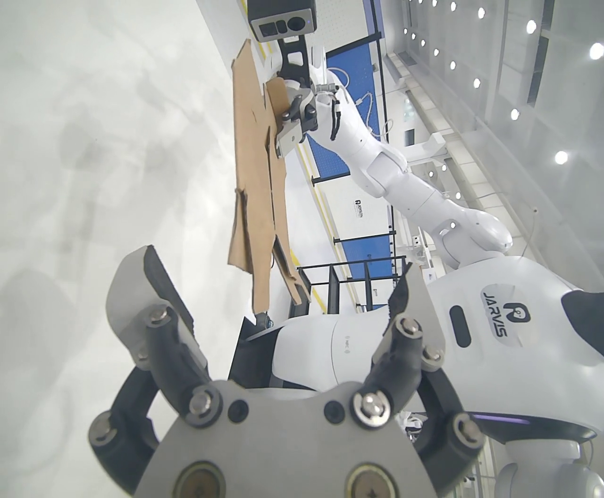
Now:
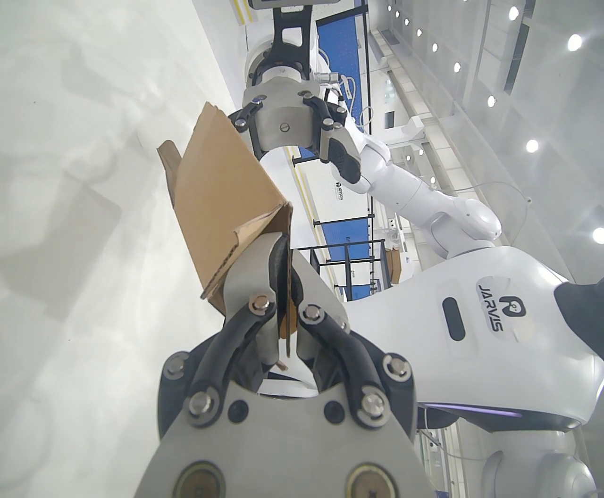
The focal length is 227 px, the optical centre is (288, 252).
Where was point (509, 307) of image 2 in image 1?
[513, 313]
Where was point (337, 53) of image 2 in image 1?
[356, 78]
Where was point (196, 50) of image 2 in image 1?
[221, 89]
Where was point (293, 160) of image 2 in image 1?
[313, 180]
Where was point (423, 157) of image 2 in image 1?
[447, 172]
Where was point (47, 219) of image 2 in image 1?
[103, 228]
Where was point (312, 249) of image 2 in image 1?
[331, 266]
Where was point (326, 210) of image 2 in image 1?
[346, 228]
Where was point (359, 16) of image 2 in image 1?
[373, 42]
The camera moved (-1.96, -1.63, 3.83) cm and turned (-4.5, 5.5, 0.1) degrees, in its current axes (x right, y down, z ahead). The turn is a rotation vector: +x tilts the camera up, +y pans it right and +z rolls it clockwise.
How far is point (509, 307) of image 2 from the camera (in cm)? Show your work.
Same point in image 1: (513, 313)
Lens distortion: too large to triangulate
Depth by eye ≈ 30.1 cm
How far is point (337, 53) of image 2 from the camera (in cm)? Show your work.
Same point in image 1: (356, 78)
Lens distortion: too large to triangulate
Depth by eye ≈ 223.4 cm
